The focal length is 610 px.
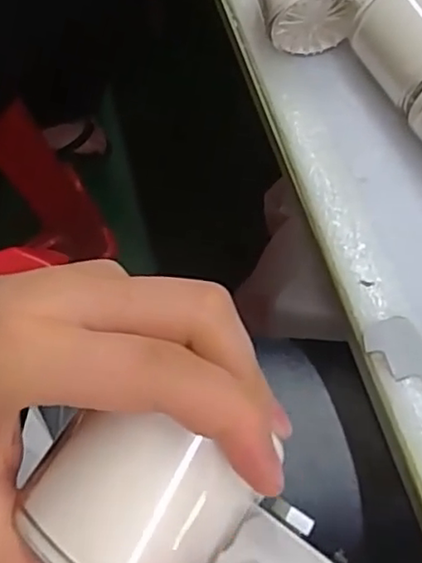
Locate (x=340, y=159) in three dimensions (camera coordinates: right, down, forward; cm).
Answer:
(7.1, -6.8, 32.9)

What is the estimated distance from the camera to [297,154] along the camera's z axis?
13.08 inches

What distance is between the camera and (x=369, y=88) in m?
0.343

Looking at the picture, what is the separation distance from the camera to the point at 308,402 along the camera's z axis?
0.363 metres

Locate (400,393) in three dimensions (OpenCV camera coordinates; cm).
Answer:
(8.6, 4.8, 28.9)

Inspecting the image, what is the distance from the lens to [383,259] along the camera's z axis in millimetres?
309

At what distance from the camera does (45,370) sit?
15.4 cm

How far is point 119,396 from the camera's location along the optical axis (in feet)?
0.504

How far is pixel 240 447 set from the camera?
0.509 ft

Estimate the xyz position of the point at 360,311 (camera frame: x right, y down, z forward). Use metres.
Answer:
(0.072, 0.012, 0.304)

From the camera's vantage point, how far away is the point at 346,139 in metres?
0.334

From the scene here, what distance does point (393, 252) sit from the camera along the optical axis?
0.310 m
